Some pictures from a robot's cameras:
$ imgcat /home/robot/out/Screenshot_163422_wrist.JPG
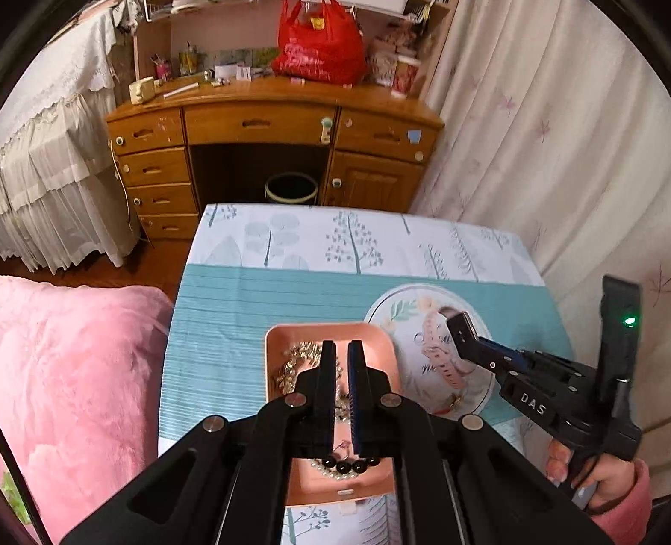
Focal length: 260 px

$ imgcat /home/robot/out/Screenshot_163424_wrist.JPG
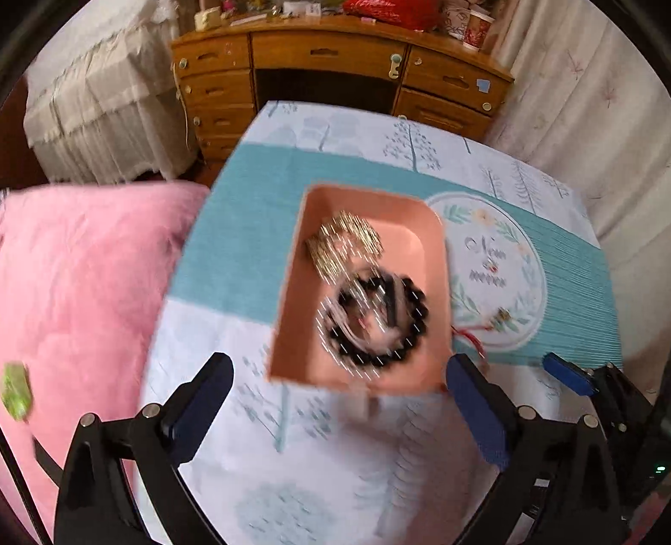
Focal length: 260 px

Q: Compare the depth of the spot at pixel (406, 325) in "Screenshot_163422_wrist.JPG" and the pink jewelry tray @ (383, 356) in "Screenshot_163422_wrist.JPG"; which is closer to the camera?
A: pink jewelry tray @ (383, 356) in "Screenshot_163422_wrist.JPG"
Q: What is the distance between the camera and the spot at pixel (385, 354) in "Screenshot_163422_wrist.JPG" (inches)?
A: 10.5
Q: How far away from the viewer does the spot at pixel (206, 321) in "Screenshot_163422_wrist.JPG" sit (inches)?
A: 11.2
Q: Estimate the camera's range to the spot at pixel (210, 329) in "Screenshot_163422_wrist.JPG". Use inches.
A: 11.1
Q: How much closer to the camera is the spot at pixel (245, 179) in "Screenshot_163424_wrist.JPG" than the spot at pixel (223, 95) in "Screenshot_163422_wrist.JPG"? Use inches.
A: 12.1
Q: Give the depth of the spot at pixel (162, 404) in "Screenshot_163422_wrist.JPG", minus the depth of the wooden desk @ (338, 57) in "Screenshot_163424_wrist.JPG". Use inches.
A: -15.6
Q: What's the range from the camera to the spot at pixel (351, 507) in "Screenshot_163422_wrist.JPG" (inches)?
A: 7.3
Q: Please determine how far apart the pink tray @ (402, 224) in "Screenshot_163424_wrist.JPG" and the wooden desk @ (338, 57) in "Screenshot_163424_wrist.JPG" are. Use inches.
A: 27.8
